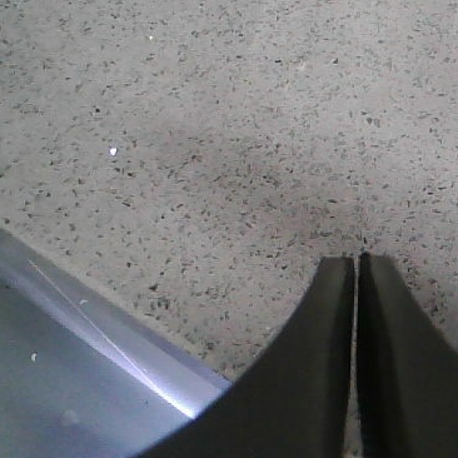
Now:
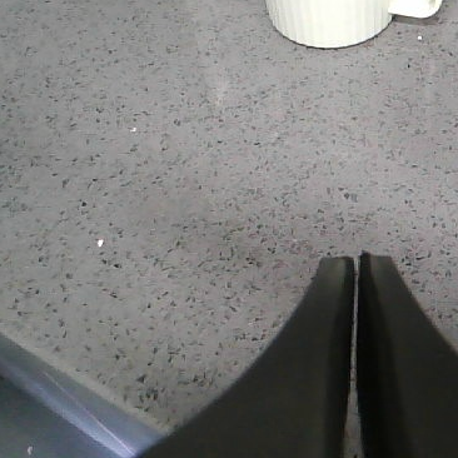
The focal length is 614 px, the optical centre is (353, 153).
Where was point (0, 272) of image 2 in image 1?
[10, 173]
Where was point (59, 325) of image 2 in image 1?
[70, 230]
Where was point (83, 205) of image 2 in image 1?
[96, 112]
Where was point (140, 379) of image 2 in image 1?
[152, 288]
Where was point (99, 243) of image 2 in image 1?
[112, 151]
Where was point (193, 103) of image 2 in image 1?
[212, 14]
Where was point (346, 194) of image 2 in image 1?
[368, 119]
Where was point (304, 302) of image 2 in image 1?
on the gripper
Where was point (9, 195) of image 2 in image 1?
[20, 97]
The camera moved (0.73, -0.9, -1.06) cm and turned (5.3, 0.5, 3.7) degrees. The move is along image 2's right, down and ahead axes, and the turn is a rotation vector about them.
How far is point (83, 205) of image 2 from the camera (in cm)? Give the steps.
In image 1: (96, 112)
Lens distortion: small
Corrected for the turn = (96, 112) rotated by (-5.3, -0.5, -3.7) degrees = (90, 186)
Shift in y = 186 - 205 = -19 px
Pixels from centre = 186 - 153 = 33 px
Depth = (focal length · move down - pixels from centre · move ahead) / shift = (614 · (-0.9) - 33 · (-1.06)) / (-19) = (-552.6 - (-34.98)) / (-19) = -517.62 / (-19) = 27.2 cm
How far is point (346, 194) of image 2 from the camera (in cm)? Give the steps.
In image 1: (368, 119)
Lens distortion: small
Corrected for the turn = (368, 119) rotated by (-5.3, -0.5, -3.7) degrees = (362, 175)
Shift in y = 175 - 194 = -19 px
Pixels from centre = 175 - 153 = 22 px
Depth = (focal length · move down - pixels from centre · move ahead) / shift = (614 · (-0.9) - 22 · (-1.06)) / (-19) = (-552.6 - (-23.32)) / (-19) = -529.28 / (-19) = 27.9 cm
